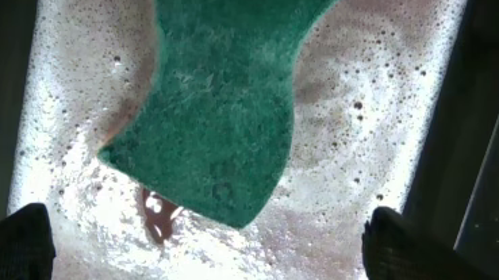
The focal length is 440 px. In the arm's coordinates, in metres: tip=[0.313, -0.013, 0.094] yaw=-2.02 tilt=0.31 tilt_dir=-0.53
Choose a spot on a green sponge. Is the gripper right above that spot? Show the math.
Green sponge: at (233, 88)
Where the gripper would land: (201, 137)
Gap right in the image: about 0.011 m
Gap up in the image: about 0.019 m
Image right, in the arm's axes = (cos(yaw), sin(yaw)) = (cos(-2.02), sin(-2.02)) = (-0.434, -0.901)
Image up, in the arm's axes = (-sin(yaw), cos(yaw)) = (0.901, -0.434)
Move = gap right * image right + gap up * image up = 0.011 * (-0.434, -0.901) + 0.019 * (0.901, -0.434) = (0.012, -0.018) m
Target = tip + move = (0.313, -0.013) + (0.012, -0.018) = (0.325, -0.031) m
Distance to move = sqrt(0.012^2 + (-0.018)^2) = 0.022 m
Lined up (within 0.02 m)? 0.022 >= 0.02, so no
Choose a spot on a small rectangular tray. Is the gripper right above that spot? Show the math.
Small rectangular tray: at (30, 34)
Where the gripper would land: (201, 137)
Gap right in the image: about -0.072 m
Gap up in the image: about 0.037 m
Image right, in the arm's axes = (cos(yaw), sin(yaw)) = (cos(-2.02), sin(-2.02)) = (-0.434, -0.901)
Image up, in the arm's axes = (-sin(yaw), cos(yaw)) = (0.901, -0.434)
Move = gap right * image right + gap up * image up = -0.072 * (-0.434, -0.901) + 0.037 * (0.901, -0.434) = (0.065, 0.049) m
Target = tip + move = (0.313, -0.013) + (0.065, 0.049) = (0.378, 0.036) m
Distance to move = sqrt(0.065^2 + 0.049^2) = 0.081 m
Lined up (within 0.02 m)? 0.081 >= 0.02, so no
